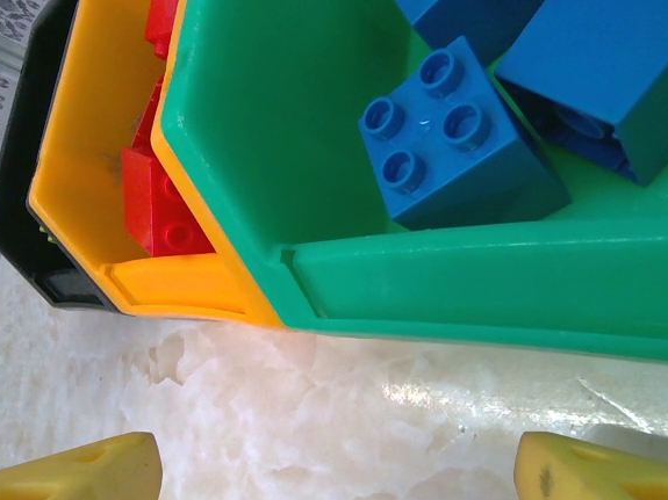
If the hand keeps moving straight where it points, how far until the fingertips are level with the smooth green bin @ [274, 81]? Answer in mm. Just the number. 58
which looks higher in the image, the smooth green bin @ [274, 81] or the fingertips the smooth green bin @ [274, 81]
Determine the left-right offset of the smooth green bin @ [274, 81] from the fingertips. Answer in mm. left 16
